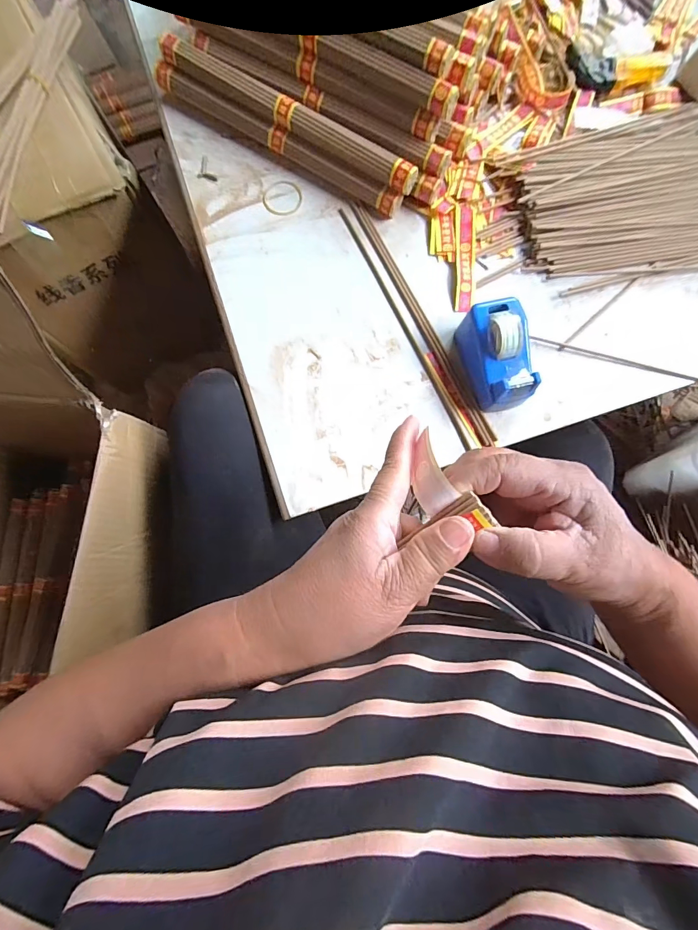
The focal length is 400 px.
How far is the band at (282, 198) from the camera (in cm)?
45.9
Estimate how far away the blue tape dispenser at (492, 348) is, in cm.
40.0
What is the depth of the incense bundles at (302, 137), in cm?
44.7
